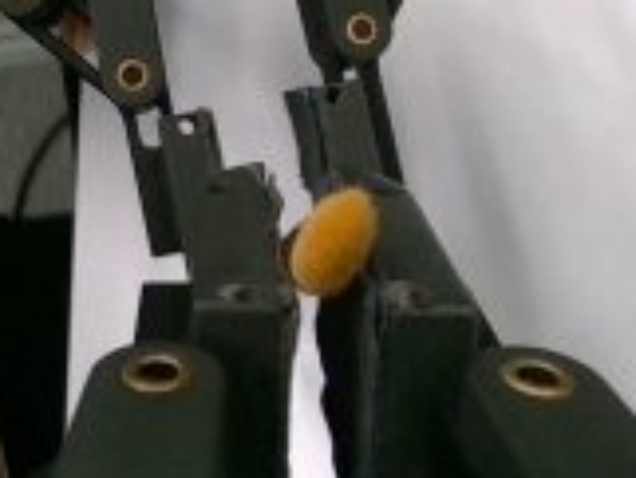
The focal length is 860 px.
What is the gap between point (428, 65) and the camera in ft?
1.001

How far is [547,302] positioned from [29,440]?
0.210m

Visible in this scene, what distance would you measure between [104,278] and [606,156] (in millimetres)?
161

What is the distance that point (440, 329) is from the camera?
7.7 cm

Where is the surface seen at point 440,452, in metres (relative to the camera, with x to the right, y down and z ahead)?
(0.010, 0.019, 0.080)

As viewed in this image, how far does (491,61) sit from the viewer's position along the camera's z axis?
303 mm

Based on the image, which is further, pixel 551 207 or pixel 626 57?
pixel 626 57

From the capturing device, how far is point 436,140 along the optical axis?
287 millimetres

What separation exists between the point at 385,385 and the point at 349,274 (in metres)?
0.011

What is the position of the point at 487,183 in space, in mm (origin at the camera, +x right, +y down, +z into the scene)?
(52, -18, 276)

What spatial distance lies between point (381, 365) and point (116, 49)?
8.0 cm

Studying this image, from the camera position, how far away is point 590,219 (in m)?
0.265

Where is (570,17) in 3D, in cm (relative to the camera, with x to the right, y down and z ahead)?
(8.8, -7.9, 31.1)

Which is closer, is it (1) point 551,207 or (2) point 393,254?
(2) point 393,254

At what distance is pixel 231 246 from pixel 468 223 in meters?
0.189

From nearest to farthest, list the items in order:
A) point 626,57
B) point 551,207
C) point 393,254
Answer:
point 393,254
point 551,207
point 626,57

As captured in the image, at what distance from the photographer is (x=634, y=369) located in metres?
0.239

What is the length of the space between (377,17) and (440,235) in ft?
0.432

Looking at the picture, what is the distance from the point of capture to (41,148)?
107.8 cm

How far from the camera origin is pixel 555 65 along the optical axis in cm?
29.9

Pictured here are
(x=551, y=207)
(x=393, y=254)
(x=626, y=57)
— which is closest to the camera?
(x=393, y=254)

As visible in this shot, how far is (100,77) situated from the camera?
0.448 ft
